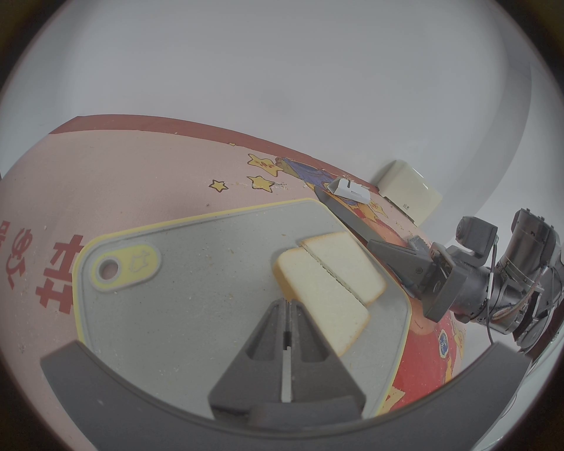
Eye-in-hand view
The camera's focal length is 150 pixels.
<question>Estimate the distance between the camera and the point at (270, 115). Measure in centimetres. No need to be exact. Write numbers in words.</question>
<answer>Thirty-two centimetres</answer>
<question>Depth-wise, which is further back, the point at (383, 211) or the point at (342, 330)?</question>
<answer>The point at (383, 211)</answer>
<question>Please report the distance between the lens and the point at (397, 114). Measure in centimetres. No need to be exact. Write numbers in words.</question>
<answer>Thirty-six centimetres</answer>
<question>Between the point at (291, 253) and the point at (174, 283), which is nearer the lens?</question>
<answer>The point at (174, 283)</answer>
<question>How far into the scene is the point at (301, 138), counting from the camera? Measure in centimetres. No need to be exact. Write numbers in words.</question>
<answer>Thirty-eight centimetres</answer>
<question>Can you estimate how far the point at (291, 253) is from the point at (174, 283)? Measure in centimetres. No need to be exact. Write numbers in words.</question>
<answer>Eight centimetres</answer>
